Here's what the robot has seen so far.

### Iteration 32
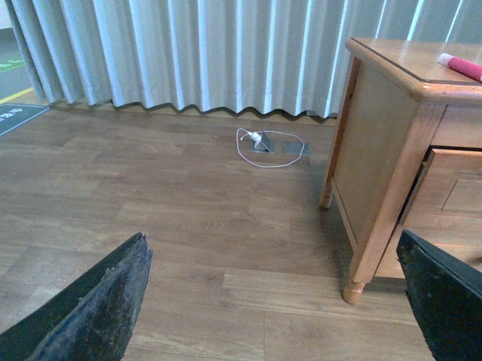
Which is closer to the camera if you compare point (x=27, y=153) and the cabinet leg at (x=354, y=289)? cabinet leg at (x=354, y=289)
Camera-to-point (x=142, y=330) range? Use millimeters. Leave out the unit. 632

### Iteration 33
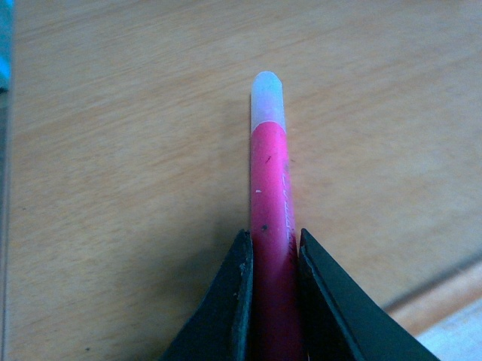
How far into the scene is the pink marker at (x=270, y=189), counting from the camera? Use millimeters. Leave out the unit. 104
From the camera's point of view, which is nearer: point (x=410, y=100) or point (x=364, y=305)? point (x=364, y=305)
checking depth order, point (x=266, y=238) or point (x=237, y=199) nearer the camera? point (x=266, y=238)
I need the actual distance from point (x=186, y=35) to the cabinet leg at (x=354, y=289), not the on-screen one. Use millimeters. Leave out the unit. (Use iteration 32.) 1354
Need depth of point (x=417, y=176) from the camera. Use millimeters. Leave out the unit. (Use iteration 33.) 122
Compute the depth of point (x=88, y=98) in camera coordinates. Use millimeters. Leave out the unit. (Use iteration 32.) 1646
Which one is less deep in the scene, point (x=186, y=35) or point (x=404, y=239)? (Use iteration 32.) point (x=404, y=239)
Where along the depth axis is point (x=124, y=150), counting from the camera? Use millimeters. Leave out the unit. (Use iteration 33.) 143
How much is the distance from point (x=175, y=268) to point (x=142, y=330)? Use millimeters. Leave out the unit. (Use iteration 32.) 179
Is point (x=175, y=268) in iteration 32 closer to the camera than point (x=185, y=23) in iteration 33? Nope
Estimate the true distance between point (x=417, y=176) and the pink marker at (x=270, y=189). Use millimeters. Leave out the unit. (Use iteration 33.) 64
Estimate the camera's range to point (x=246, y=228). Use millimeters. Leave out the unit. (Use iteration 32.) 915
